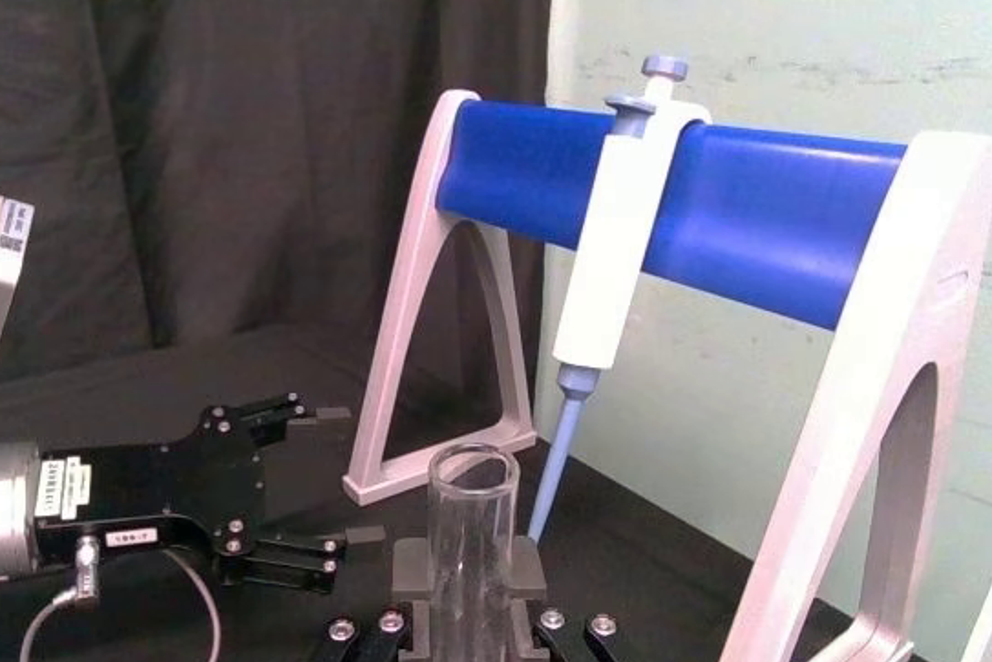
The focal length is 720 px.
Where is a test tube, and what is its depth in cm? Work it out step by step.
Location: (481, 608)
Opposite edges: (432, 574), (509, 576)
Span in the image = √((509 - 432)² + (576 - 574)²) = 77 px
Real span ≈ 1.5 cm
Depth = focal length · real span / span in the image = 720 · 1.5 / 77 = 14.0 cm
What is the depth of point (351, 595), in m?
0.42
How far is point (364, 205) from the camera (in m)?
0.81
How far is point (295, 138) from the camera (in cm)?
74.5
